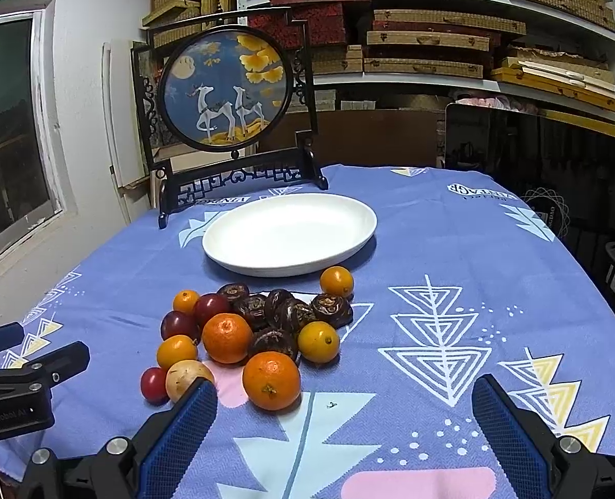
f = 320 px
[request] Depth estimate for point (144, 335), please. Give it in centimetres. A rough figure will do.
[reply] 32
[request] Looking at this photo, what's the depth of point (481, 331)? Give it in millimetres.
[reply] 268
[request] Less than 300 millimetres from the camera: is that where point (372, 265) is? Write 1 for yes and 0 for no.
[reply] 0
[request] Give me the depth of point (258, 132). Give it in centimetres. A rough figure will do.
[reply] 71
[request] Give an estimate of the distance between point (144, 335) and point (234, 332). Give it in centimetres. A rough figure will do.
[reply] 14
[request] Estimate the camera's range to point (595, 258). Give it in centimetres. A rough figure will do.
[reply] 111
